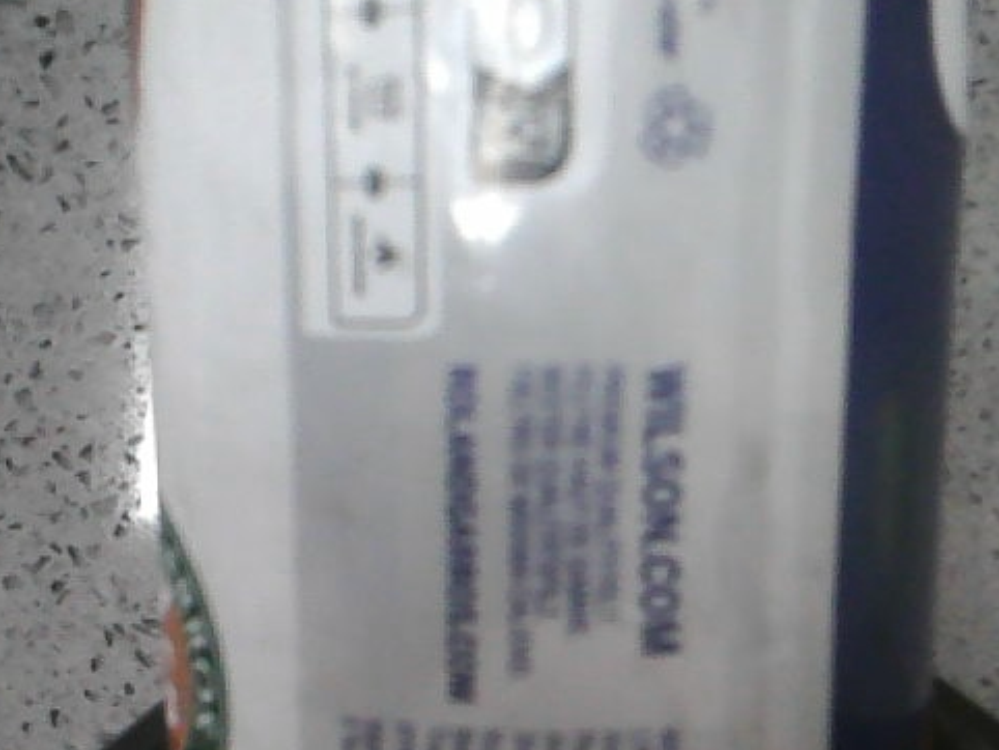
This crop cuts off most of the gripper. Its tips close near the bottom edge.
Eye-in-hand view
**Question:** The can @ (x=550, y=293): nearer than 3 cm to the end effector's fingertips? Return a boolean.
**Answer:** false

